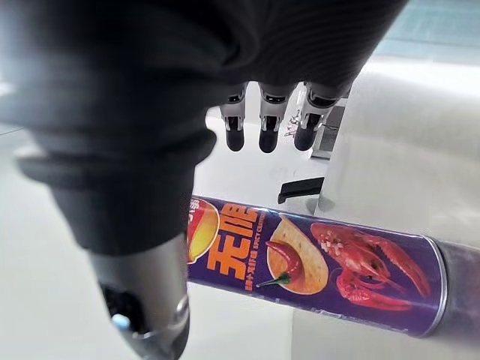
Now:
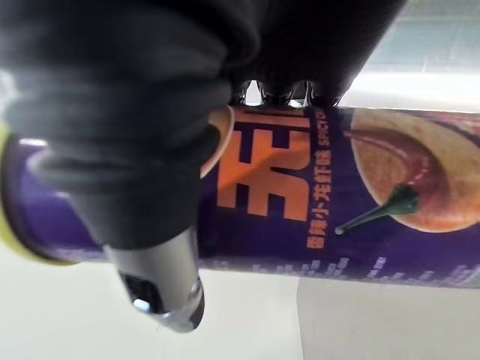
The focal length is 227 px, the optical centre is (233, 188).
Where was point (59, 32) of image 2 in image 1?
on the gripper
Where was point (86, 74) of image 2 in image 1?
on the gripper
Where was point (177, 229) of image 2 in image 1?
on the gripper
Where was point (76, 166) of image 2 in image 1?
on the gripper
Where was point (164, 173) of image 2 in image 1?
on the gripper
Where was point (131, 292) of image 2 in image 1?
on the gripper
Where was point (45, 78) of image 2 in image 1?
on the gripper
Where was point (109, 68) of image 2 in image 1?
on the gripper
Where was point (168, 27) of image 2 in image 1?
on the gripper
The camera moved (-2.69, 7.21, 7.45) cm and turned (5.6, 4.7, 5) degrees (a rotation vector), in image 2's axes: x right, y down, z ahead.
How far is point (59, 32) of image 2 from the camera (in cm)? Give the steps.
In image 1: it moves with the camera, so can't triangulate
Estimated depth ≈ 3.6 cm
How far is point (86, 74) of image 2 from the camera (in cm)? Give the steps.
In image 1: it moves with the camera, so can't triangulate
Estimated depth ≈ 3.9 cm
